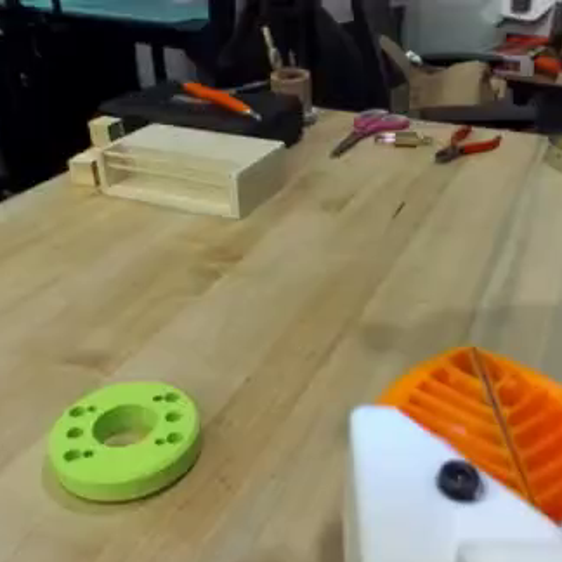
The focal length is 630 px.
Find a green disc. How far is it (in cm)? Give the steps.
Position in the image: (124, 436)
Edges: (48, 447), (199, 437)
Size in pixels = sqrt((199 - 48)**2 + (447 - 437)**2) = 151 px
Actual size ~ 8.6 cm
Distance = focal length * actual size / size in pixels = 630 * 8.6 / 151 = 35.9 cm
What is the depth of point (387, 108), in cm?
146.5
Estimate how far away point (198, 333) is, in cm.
49.6
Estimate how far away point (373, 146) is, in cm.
87.3
